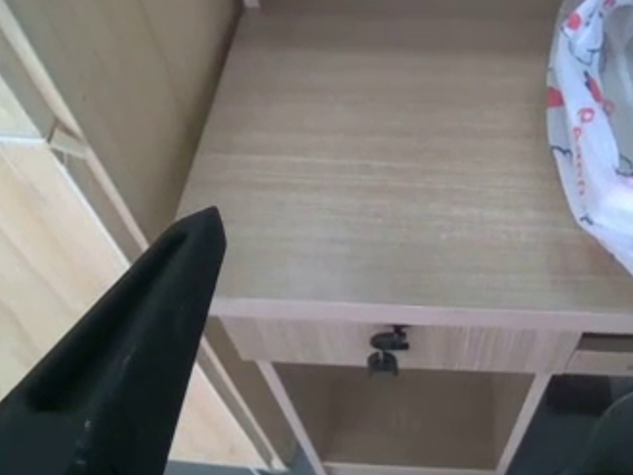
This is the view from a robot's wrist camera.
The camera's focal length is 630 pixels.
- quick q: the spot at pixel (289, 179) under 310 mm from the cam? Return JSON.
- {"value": false}
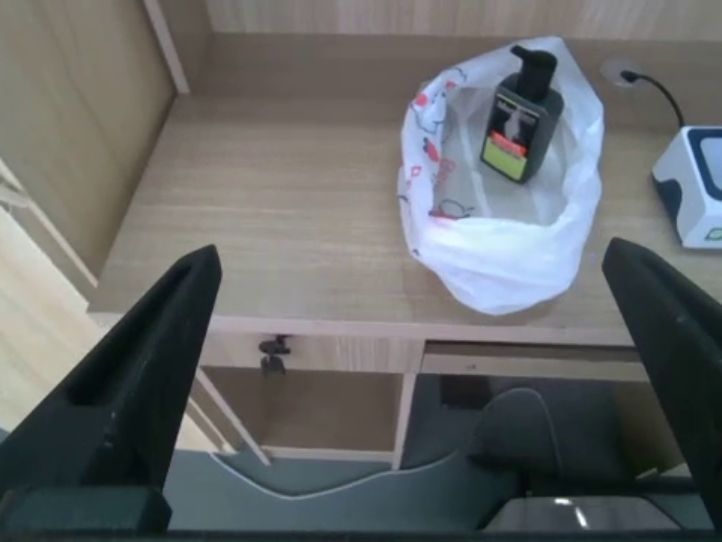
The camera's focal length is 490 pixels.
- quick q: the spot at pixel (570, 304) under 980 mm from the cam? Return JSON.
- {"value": true}
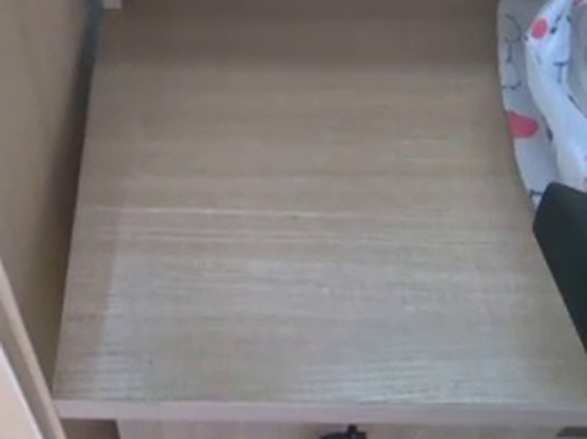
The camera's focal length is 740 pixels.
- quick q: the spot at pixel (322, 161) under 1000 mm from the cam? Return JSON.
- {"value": true}
